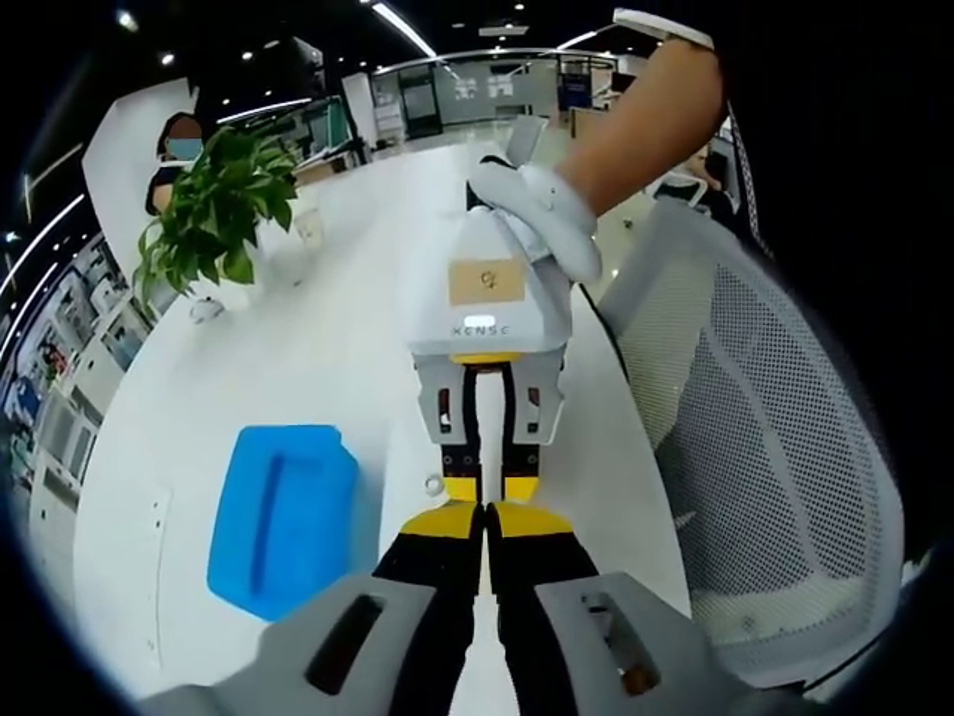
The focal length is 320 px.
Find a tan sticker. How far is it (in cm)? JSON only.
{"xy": [474, 282], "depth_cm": 10.1}
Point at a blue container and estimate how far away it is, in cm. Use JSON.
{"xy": [279, 551], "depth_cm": 19.9}
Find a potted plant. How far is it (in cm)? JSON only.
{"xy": [236, 193], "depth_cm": 33.2}
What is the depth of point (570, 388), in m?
0.290
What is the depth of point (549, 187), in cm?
9.5
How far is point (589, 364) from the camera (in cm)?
30.5
